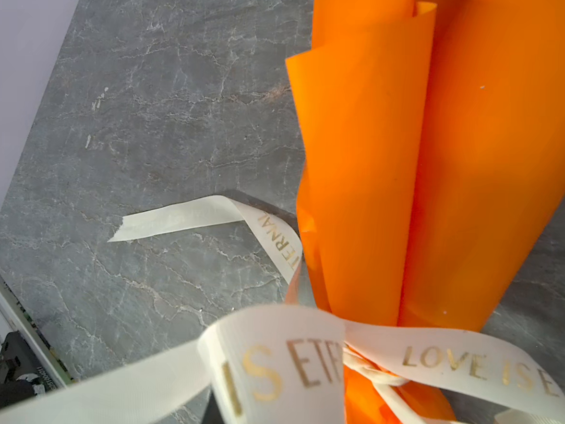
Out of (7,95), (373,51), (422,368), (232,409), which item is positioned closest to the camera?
(232,409)

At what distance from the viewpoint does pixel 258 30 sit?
0.996 feet

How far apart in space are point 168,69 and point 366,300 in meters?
0.323

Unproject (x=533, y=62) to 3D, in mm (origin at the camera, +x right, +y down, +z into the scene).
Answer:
(96, -55, 138)

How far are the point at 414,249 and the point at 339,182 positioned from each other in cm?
6.0

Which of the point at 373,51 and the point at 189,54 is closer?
the point at 373,51

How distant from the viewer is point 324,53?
0.321 ft

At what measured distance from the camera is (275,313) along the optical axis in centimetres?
7.8

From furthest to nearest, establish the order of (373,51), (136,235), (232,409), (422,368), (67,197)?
(67,197), (136,235), (422,368), (373,51), (232,409)

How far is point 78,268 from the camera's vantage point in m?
0.363

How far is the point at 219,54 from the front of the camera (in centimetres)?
32.0

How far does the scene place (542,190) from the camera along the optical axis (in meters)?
0.144

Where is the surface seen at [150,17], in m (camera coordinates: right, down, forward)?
(-0.166, -0.230, 0.377)

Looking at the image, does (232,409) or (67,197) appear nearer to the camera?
(232,409)

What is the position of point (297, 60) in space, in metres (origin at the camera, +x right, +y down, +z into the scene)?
(0.004, -0.043, 0.098)

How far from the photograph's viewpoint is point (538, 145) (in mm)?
140

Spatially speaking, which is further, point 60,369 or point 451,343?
point 60,369

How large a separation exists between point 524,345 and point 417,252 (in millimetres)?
100

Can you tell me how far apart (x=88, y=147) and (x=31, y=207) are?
13.8 cm

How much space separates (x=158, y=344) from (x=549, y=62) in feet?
1.054

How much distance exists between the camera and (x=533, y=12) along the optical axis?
0.139m

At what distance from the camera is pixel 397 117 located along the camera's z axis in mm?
115

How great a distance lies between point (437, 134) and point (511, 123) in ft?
0.083
